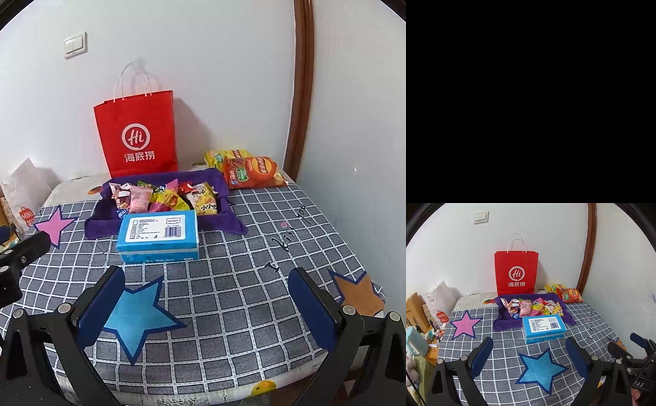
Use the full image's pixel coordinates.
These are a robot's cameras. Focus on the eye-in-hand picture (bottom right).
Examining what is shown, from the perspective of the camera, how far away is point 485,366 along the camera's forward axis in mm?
255

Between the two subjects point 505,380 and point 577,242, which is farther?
point 577,242

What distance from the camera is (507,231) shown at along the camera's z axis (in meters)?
0.406

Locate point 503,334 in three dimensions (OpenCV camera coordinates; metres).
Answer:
(-0.102, 0.091, 0.371)

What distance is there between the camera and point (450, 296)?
47.5cm

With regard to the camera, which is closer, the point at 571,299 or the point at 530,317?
the point at 530,317

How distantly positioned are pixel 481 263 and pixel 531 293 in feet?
1.217

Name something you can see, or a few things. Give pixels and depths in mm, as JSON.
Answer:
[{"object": "red bag", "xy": [516, 273], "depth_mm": 481}, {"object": "checked table cloth", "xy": [506, 343], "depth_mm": 338}, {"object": "purple cloth tray", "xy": [506, 323], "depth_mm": 380}]

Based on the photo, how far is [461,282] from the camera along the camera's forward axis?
51.2 centimetres

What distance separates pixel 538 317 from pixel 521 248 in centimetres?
44.2

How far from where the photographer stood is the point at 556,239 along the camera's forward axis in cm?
50.3

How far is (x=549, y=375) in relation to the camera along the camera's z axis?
9.88 inches

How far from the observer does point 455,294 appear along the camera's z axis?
1.773 ft

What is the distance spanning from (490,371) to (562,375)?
0.234m

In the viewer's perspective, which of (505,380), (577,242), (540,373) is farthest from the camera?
(577,242)

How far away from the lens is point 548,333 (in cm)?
33.2

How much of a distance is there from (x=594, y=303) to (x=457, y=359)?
0.955 meters

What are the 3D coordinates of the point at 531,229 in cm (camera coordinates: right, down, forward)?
(1.6, -50.1, 42.9)
